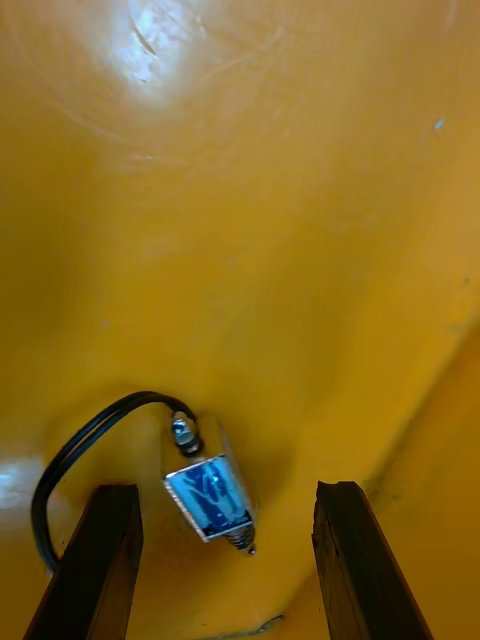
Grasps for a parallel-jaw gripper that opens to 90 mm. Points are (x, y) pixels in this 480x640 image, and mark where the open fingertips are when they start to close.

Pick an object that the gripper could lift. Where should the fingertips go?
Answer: [[144, 522], [272, 454]]

